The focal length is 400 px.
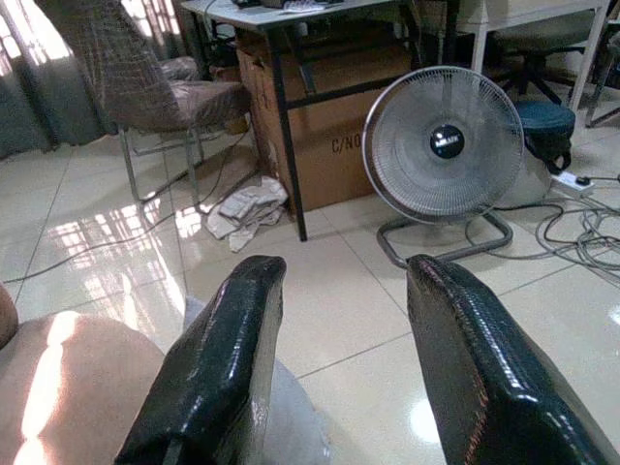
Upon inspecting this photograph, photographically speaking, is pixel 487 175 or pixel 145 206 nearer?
pixel 487 175

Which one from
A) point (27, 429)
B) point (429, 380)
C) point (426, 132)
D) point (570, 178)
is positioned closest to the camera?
point (429, 380)

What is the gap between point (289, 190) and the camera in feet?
4.456

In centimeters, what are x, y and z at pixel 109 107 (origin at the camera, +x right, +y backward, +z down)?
(-70.6, -137.9, -44.3)

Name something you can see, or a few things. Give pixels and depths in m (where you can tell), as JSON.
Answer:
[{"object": "cardboard box", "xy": [330, 146]}, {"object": "grey pillow", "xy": [291, 426], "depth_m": 0.625}]

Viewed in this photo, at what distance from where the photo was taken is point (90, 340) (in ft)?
1.990

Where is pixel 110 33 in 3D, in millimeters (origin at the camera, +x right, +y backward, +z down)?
(-576, -1130, -575)

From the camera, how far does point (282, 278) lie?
0.100 m

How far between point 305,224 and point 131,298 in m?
0.604

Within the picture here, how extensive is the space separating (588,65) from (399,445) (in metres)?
1.381

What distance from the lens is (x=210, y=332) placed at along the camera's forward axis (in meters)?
0.065

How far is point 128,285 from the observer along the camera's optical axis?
1247 mm

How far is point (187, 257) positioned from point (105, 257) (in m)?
0.309

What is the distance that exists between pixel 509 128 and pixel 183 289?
1.042 meters

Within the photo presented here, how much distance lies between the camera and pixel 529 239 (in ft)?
3.897

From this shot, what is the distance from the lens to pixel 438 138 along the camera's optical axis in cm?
104.3

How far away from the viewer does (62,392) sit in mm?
514
